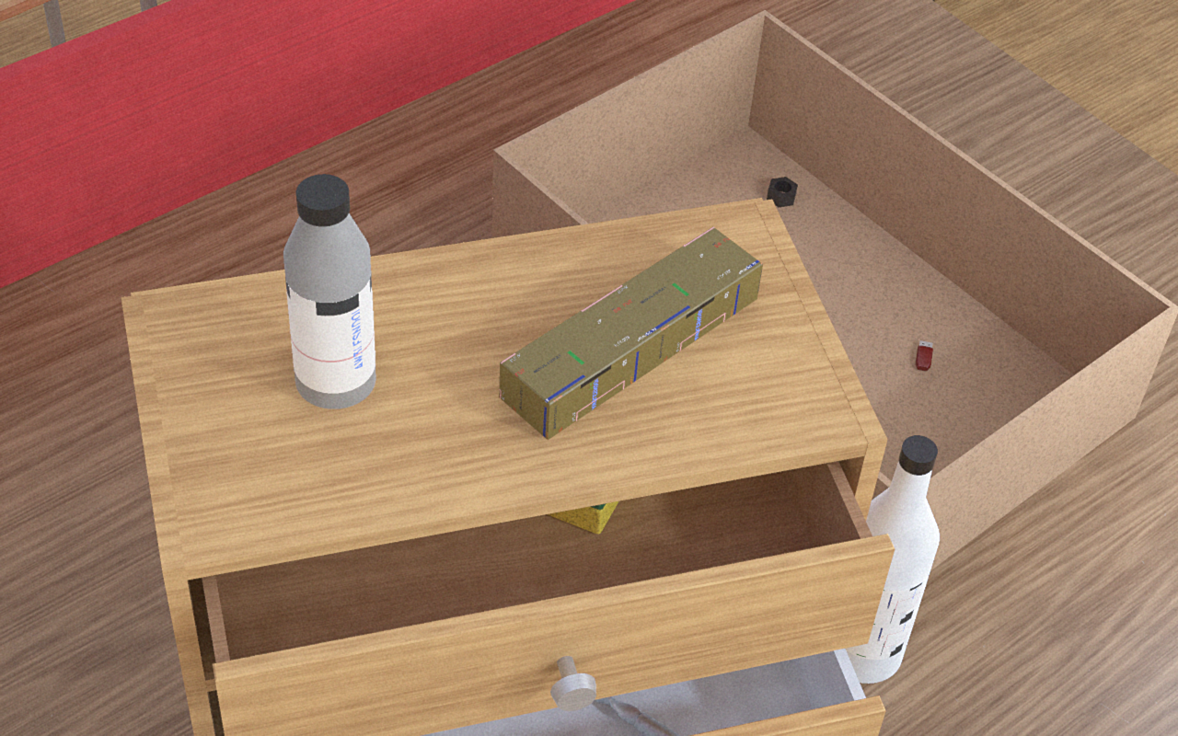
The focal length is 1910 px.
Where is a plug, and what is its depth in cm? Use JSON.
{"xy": [924, 356], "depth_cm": 206.4}
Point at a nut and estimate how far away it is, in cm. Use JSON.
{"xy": [782, 187], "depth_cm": 223.7}
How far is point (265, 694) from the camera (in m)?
1.09
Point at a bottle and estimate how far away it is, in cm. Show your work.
Position in the image: (329, 297)
Endpoints: (287, 294), (370, 288)
Apparent span = √((370 - 287)² + (294 - 288)²) = 83 px
Actual span ≈ 4.9 cm
Depth = focal length × actual span / apparent span = 1910 × 4.9 / 83 = 112.8 cm
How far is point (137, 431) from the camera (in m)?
1.95
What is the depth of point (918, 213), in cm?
214.7
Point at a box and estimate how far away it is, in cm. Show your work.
Position in the image: (629, 332)
Endpoints: (606, 294), (655, 367)
Apparent span = √((655 - 606)² + (367 - 294)²) = 88 px
Actual span ≈ 5.6 cm
Depth = focal length × actual span / apparent span = 1910 × 5.6 / 88 = 121.5 cm
